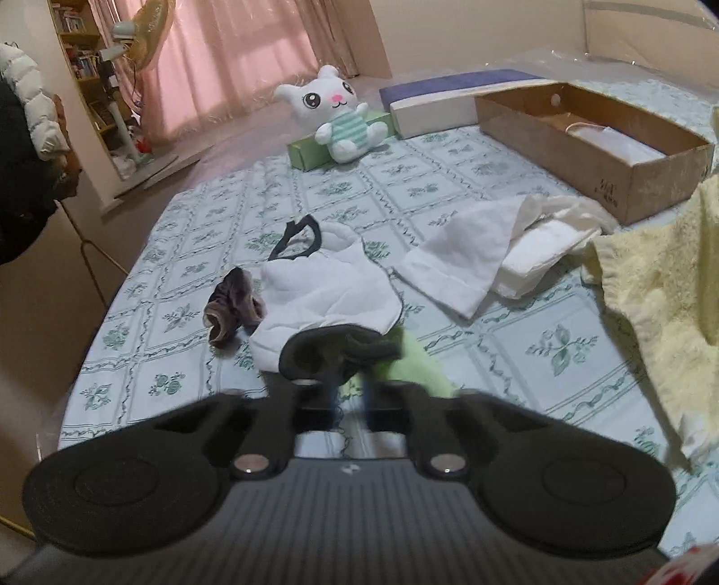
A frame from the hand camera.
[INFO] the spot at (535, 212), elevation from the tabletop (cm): 4.4
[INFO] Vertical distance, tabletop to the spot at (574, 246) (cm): 2.3
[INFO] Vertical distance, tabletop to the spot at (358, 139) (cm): 3.0
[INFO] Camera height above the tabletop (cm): 18.1
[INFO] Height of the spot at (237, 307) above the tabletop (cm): 3.2
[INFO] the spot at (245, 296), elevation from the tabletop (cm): 3.5
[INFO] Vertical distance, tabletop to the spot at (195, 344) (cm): 0.0
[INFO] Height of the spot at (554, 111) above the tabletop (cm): 2.2
